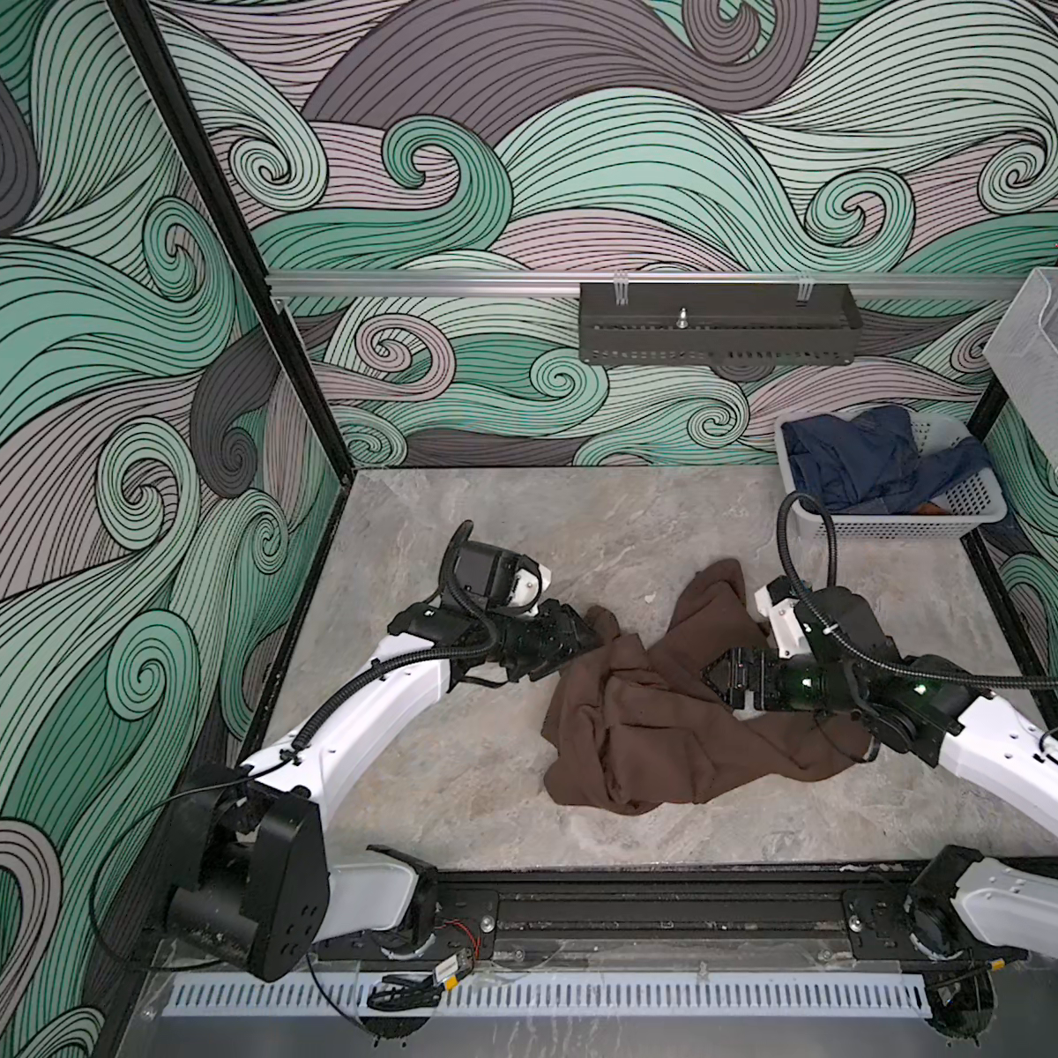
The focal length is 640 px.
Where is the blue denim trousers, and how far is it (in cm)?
(870, 461), 114.9 cm
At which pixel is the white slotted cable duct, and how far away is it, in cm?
(444, 994), 70.6 cm
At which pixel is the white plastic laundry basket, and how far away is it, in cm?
(857, 473), 113.8 cm
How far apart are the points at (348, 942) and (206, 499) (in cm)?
58.8
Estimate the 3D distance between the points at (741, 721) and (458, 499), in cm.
65.4
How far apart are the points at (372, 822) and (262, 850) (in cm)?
46.8
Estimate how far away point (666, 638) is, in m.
0.99
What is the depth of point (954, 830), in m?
0.82
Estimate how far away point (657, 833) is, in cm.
82.2
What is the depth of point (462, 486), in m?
1.23
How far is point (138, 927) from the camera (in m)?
0.74
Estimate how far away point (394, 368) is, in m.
1.12
